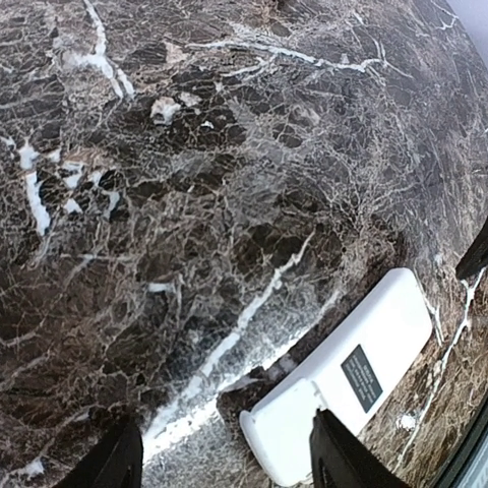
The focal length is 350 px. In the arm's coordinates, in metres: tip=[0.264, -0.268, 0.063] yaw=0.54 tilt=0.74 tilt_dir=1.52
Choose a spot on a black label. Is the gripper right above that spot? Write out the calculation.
Black label: pixel (357, 370)
Going straight down, the gripper lands at: (171, 393)
Offset right in the picture ≈ 0.091 m
Offset up in the picture ≈ 0.002 m
Picture right, in the arm's axes = (cos(yaw), sin(yaw)) = (cos(0.54), sin(0.54)) = (0.858, 0.514)
Picture up, in the arm's axes = (-sin(yaw), cos(yaw)) = (-0.514, 0.858)
Move = offset right * picture right + offset up * picture up = 0.091 * (0.858, 0.514) + 0.002 * (-0.514, 0.858) = (0.077, 0.048) m
Goal = tip + move = (0.264, -0.268) + (0.077, 0.048) = (0.341, -0.220) m
Length of the move = sqrt(0.077^2 + 0.048^2) = 0.091 m
Lined up (within 0.02 m)? 0.091 >= 0.02, so no
